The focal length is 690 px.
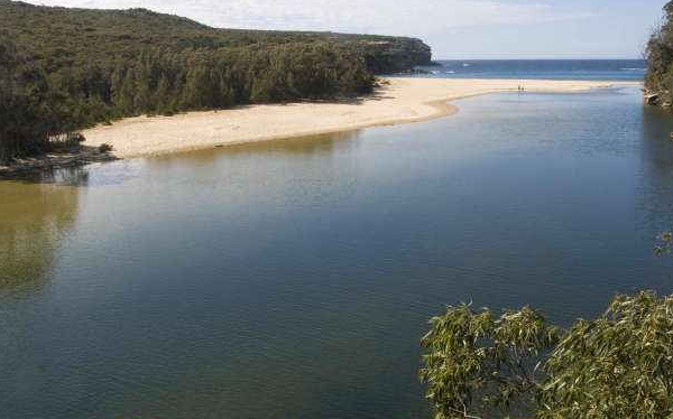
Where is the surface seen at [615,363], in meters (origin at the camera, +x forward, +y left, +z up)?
(5.68, -2.34, -1.29)

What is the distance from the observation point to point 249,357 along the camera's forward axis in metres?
15.2

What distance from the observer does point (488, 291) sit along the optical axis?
60.7 ft

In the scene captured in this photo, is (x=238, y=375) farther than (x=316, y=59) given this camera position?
No

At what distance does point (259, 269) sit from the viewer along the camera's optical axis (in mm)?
21378

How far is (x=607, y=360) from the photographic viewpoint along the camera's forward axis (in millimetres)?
5695

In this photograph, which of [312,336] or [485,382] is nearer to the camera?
[485,382]

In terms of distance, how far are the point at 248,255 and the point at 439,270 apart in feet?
21.2

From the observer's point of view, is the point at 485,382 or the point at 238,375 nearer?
the point at 485,382

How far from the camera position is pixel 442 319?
294 inches

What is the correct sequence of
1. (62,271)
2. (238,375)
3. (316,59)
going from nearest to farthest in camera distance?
(238,375) < (62,271) < (316,59)

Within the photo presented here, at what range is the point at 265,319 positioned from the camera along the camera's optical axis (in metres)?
17.3

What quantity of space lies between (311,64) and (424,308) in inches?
2528

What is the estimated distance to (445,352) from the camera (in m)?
7.23

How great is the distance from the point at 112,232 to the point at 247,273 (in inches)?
326

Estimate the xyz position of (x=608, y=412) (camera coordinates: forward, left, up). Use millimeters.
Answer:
(5211, -2093, -1566)

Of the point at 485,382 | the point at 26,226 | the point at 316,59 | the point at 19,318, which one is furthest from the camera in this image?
the point at 316,59

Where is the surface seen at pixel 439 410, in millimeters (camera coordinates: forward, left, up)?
(7462, -1127, -2210)

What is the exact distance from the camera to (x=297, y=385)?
13.9m

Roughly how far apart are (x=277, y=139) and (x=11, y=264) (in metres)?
32.1

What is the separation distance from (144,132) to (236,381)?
137 ft

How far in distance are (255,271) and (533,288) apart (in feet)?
27.2

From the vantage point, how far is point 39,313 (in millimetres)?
18440
